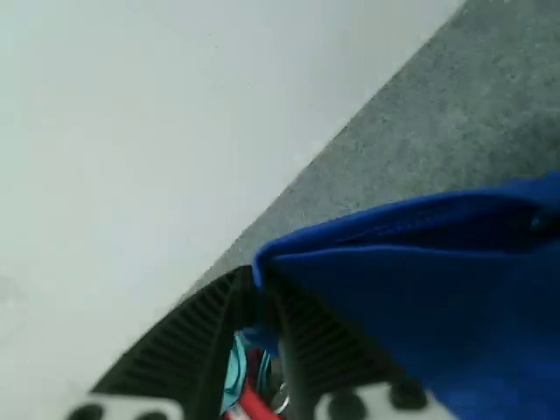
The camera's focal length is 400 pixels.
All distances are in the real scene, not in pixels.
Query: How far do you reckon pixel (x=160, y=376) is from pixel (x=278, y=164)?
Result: roughly 17.0 inches
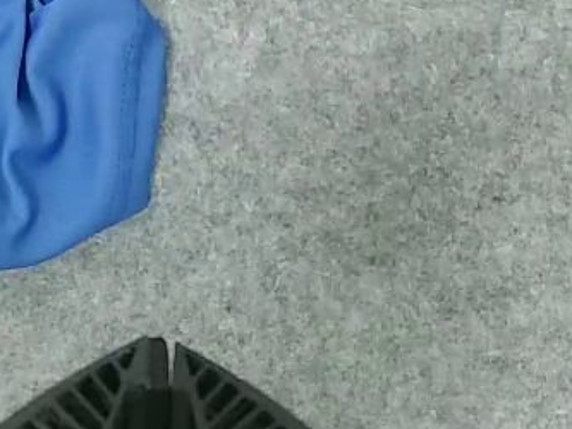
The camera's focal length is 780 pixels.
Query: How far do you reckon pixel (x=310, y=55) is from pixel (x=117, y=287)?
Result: roughly 4.3 inches
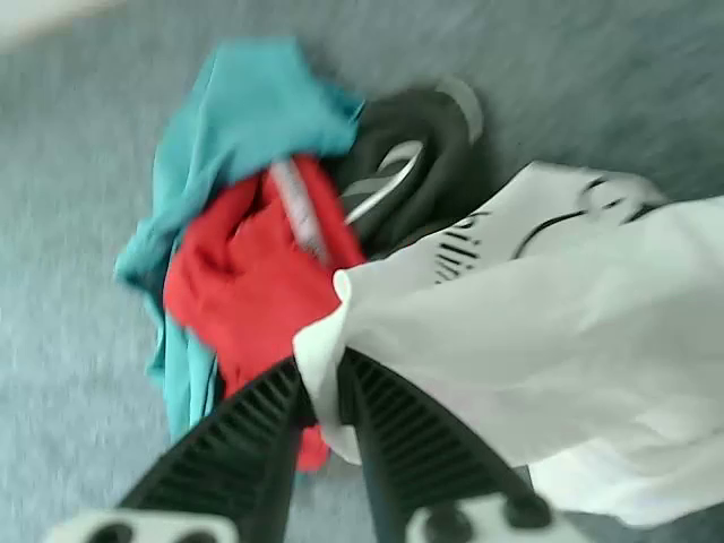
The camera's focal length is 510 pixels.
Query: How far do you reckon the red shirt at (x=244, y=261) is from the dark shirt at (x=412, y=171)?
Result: roughly 4.0 inches
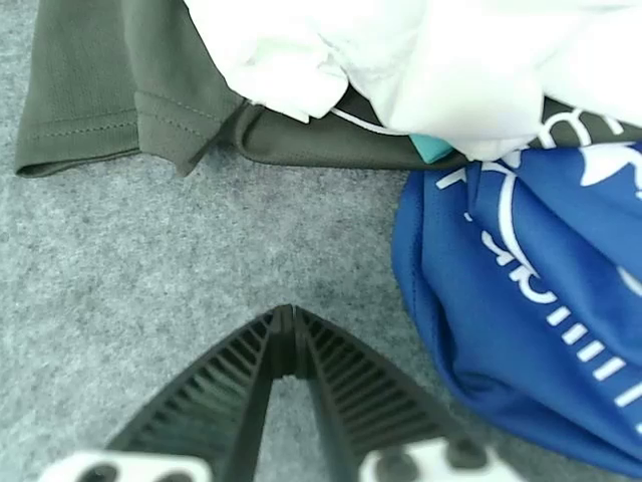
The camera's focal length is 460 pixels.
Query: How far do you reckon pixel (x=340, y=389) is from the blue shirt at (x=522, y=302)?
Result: roughly 2.6 inches
